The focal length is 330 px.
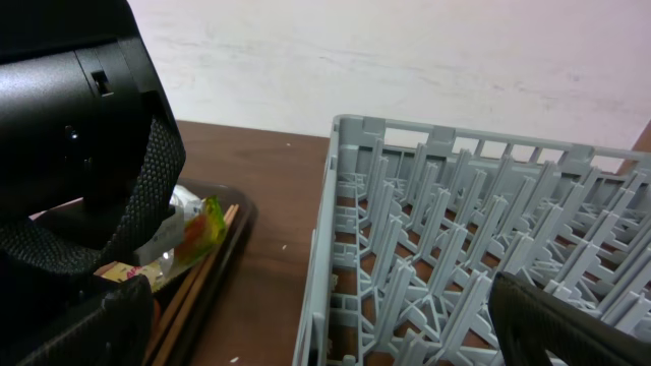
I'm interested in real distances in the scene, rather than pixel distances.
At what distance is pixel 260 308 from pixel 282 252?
7.2 cm

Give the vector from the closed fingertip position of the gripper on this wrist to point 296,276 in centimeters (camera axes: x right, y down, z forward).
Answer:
(-2.5, 5.8, 22.7)

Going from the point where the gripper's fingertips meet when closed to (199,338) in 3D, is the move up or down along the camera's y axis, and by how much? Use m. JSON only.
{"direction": "down", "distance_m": 0.088}

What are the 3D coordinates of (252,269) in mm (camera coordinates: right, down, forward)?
(-68, 87, 322)

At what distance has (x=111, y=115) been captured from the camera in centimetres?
10.2

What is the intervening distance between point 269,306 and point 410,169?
28.1cm

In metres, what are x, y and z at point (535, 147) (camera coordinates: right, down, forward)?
(0.283, -0.044, 0.435)

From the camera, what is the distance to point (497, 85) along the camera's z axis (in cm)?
55.9

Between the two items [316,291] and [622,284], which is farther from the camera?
[622,284]

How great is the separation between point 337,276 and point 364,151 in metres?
0.200

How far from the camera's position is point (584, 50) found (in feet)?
1.725

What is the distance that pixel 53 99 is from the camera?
3.61 inches

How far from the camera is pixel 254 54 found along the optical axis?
1.820 ft

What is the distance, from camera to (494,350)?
3.30 inches

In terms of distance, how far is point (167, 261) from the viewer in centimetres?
28.1

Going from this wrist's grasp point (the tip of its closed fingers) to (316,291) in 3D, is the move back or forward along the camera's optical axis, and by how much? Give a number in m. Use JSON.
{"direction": "forward", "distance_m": 0.086}

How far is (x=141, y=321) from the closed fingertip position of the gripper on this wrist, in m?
0.046

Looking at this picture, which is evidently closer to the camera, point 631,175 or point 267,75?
point 631,175

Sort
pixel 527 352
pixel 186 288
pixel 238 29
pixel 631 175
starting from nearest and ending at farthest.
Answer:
1. pixel 527 352
2. pixel 186 288
3. pixel 631 175
4. pixel 238 29

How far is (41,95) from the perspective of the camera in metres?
0.090

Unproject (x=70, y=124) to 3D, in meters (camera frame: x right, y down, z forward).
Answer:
(-0.074, -0.017, 0.096)

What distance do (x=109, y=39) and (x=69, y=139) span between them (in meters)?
0.033

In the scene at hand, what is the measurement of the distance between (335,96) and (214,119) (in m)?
0.230

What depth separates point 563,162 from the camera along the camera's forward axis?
429 millimetres

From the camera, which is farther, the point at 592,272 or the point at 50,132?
the point at 592,272

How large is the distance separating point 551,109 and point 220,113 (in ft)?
1.942

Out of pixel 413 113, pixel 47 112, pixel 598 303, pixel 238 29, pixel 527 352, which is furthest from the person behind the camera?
pixel 413 113
